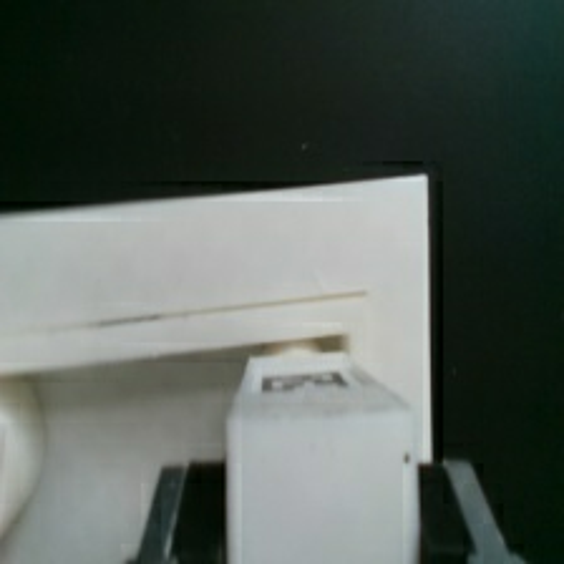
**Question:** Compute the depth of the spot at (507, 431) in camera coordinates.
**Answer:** Its depth is about 6.6 inches.

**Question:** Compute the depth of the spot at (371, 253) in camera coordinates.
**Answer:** Its depth is about 5.3 inches.

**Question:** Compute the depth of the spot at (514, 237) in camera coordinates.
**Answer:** Its depth is about 6.4 inches.

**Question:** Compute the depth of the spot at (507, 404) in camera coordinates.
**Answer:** Its depth is about 6.6 inches.

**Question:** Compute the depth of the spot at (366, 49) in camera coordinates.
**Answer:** Its depth is about 6.1 inches.

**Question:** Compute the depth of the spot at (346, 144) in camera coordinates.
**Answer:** Its depth is about 6.2 inches.

